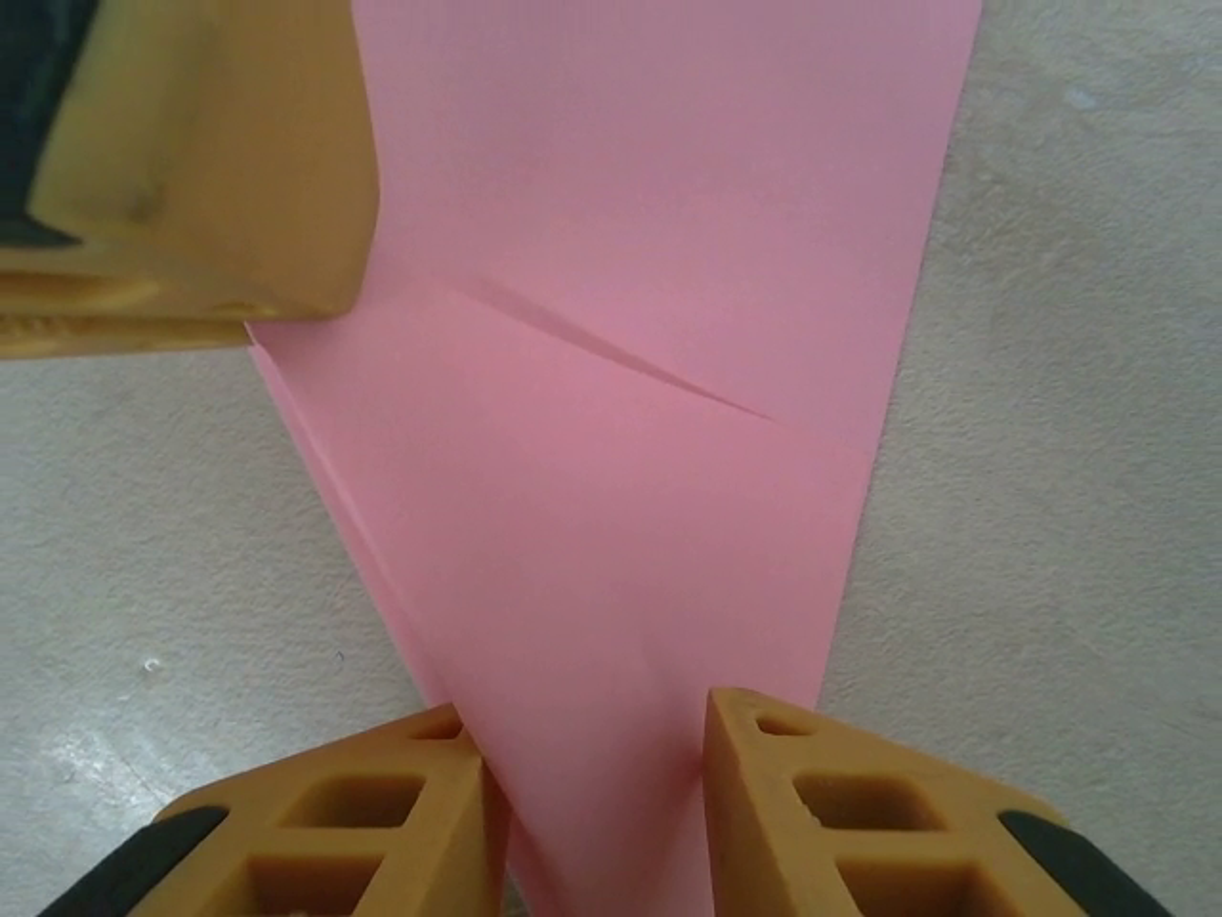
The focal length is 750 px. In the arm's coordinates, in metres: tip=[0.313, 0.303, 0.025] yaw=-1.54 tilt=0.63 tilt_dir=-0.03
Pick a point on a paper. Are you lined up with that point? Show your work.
Paper: pixel (587, 421)
Going straight down, the gripper lands at: (611, 721)
Gap right in the picture ~ -0.003 m
Gap up in the picture ~ 0.040 m
Picture right, in the arm's axes = (cos(yaw), sin(yaw)) = (cos(-1.54), sin(-1.54)) = (0.031, -1.000)
Picture up, in the arm's axes = (-sin(yaw), cos(yaw)) = (1.000, 0.031)
Move = gap right * picture right + gap up * picture up = -0.003 * (0.031, -1.000) + 0.040 * (1.000, 0.031) = (0.040, 0.004) m
Target = tip + move = (0.313, 0.303) + (0.040, 0.004) = (0.353, 0.307) m
Length of the move = sqrt(0.040**2 + 0.004**2) = 0.040 m
Lined up (within 0.02 m)? 0.040 >= 0.02, so no
